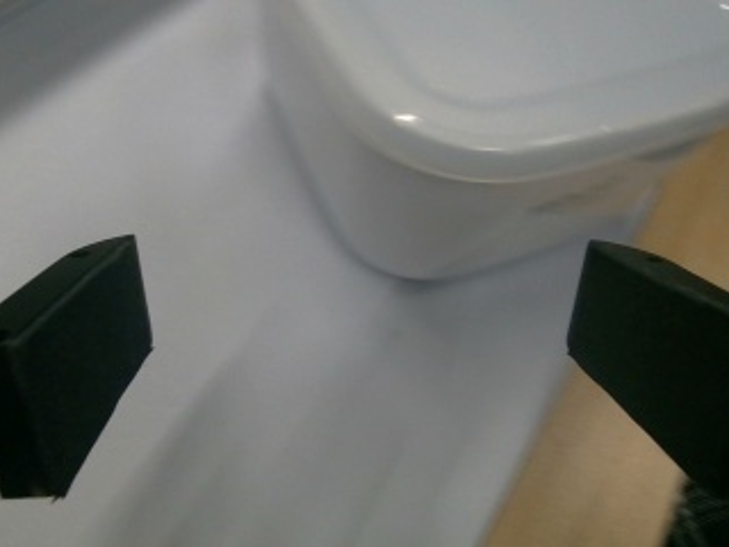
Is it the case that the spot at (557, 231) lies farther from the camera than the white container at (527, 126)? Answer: yes
